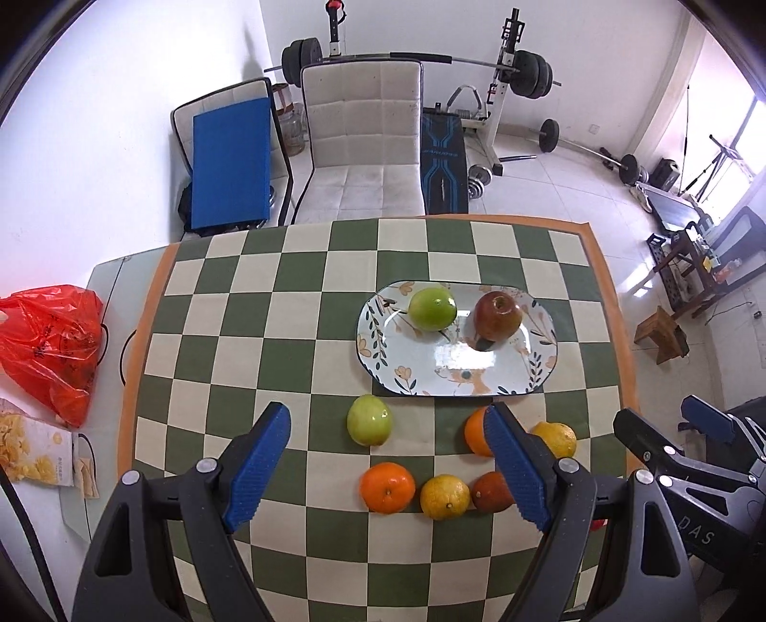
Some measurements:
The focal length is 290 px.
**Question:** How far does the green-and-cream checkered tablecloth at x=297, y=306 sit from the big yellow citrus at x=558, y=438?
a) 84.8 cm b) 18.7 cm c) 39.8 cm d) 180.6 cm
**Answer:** c)

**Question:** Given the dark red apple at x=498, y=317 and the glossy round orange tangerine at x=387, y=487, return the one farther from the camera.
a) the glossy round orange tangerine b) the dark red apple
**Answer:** b)

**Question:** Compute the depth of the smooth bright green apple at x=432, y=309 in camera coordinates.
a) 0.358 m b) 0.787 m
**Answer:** a)

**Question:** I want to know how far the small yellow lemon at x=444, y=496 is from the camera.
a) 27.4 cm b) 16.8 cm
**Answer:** a)

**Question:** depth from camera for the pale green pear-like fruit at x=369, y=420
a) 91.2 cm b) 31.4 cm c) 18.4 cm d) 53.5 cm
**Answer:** b)

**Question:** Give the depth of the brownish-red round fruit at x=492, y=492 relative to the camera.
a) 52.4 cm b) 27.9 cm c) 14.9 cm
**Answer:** b)

